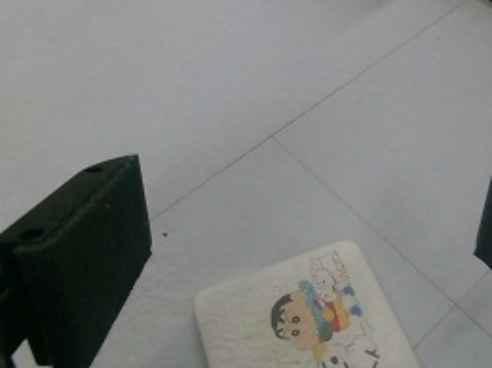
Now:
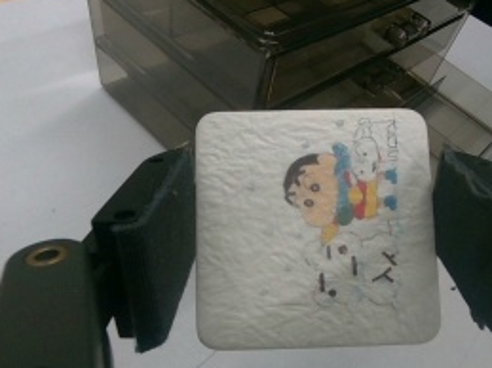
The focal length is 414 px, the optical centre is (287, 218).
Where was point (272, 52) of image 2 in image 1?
out of view
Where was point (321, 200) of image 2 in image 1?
moved
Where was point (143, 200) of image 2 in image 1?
on the gripper
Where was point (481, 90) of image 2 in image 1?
out of view
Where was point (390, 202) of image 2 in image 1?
moved
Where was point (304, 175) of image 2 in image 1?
moved
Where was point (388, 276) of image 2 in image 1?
moved
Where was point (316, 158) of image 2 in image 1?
moved
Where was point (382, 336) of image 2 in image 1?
moved
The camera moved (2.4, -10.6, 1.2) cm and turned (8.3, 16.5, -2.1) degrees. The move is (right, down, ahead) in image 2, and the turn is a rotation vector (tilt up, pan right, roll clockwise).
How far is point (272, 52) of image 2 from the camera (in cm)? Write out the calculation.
In image 1: out of view, so can't triangulate
Depth ≈ 15.5 cm
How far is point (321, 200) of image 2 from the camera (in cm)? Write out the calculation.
In image 1: it moved, so can't triangulate
Depth ≈ 9.3 cm
